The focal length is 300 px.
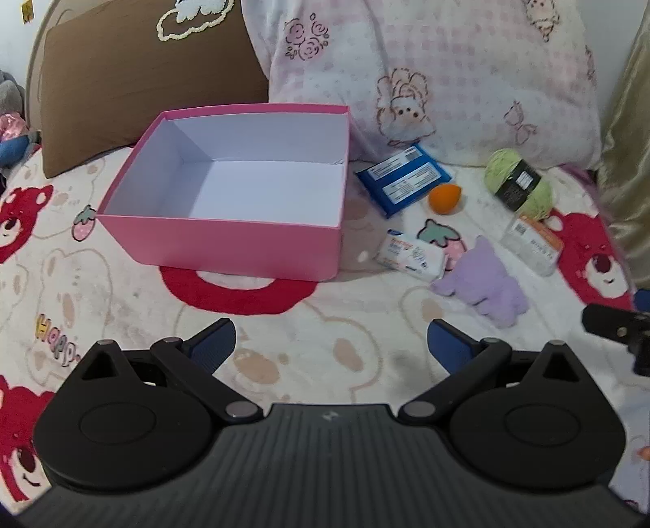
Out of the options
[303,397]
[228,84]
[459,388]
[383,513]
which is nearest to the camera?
[383,513]

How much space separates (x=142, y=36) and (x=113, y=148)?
0.793ft

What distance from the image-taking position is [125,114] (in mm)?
483

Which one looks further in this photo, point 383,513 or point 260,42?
point 260,42

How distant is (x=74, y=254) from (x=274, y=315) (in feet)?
1.07

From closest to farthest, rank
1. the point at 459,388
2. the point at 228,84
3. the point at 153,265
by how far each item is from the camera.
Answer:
the point at 459,388
the point at 153,265
the point at 228,84

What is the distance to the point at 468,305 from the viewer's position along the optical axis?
317 mm

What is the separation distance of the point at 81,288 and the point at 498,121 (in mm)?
653

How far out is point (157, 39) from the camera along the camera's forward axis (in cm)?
38.3

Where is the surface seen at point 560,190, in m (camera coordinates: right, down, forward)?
(0.381, -0.109, 0.383)

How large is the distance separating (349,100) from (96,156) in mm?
524

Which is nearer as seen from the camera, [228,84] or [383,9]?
[383,9]

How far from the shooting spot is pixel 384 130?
43.3 cm

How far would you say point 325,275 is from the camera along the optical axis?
34.5 centimetres

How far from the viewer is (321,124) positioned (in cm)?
41.1

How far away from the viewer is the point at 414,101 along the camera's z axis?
0.41 meters

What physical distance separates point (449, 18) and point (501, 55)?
0.10 metres

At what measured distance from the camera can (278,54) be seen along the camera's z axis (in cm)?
40.2

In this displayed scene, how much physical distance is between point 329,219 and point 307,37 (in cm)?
29.7

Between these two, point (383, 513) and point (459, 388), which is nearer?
point (383, 513)

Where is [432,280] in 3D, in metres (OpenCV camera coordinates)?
(0.121, 0.027, 0.341)

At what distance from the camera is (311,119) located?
16.05 inches

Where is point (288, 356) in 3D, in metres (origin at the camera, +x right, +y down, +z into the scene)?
(-0.041, 0.104, 0.302)
